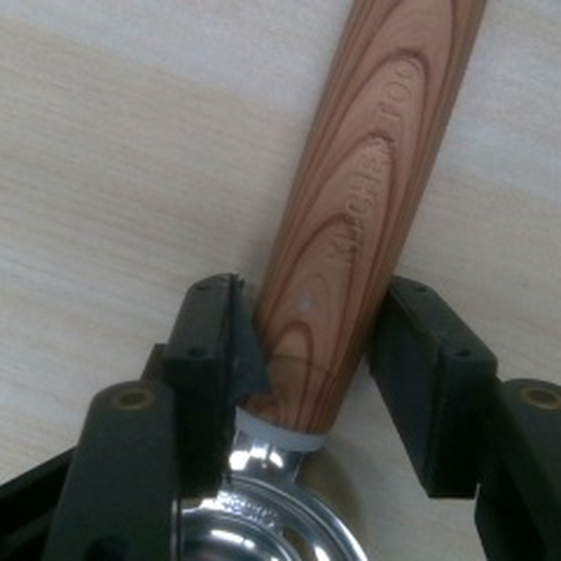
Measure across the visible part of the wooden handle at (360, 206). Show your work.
True size ≈ 2.0 cm
Opposite edges: (295, 184), (410, 223)
Apparent size = √((410 - 295)² + (223 - 184)²) = 121 px
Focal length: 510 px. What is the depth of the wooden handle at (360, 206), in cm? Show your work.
Depth = focal length · true size / apparent size = 510 · 2.0 / 121 = 8.4 cm
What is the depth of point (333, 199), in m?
0.084
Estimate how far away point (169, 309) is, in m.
0.119
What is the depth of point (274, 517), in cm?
9.2
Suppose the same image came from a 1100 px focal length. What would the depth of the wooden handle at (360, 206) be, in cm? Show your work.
Depth = focal length · true size / apparent size = 1100 · 2.0 / 121 = 18.2 cm
